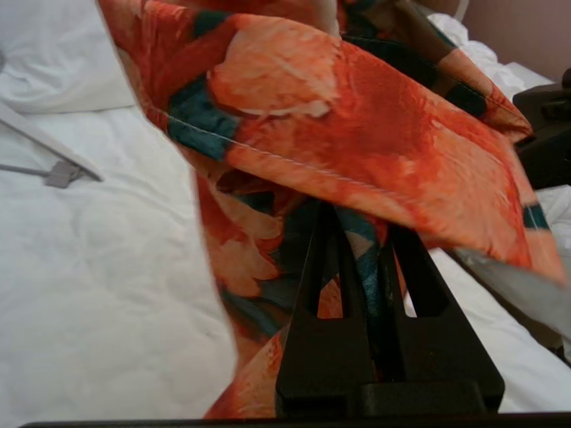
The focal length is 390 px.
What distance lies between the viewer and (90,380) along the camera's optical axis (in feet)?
1.374

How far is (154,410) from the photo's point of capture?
1.348ft

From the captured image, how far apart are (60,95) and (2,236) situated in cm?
34.2

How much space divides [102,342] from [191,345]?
3.81 inches

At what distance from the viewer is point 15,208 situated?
1.905 ft

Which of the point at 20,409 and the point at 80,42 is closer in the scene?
the point at 20,409

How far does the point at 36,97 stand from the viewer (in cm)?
74.7

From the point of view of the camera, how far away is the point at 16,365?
415 mm

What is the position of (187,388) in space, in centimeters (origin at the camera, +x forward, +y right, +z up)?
(43.6, -10.7, -19.3)

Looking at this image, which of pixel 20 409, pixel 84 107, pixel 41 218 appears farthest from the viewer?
pixel 84 107

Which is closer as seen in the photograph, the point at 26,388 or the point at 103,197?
the point at 26,388

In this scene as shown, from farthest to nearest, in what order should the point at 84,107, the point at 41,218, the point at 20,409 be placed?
the point at 84,107, the point at 41,218, the point at 20,409

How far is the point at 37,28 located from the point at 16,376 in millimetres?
634

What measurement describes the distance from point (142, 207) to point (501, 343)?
1.969 ft

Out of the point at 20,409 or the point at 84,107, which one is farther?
the point at 84,107

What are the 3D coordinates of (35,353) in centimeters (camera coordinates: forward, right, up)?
(42.8, -25.9, -14.6)

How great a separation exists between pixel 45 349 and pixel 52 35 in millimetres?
604

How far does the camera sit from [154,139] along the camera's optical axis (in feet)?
2.551

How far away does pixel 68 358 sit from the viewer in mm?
431

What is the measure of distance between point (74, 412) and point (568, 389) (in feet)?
2.037

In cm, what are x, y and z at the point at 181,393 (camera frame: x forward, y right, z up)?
(43.1, -11.2, -19.6)

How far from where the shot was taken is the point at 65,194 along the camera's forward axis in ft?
2.032

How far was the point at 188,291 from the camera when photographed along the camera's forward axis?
1.756ft
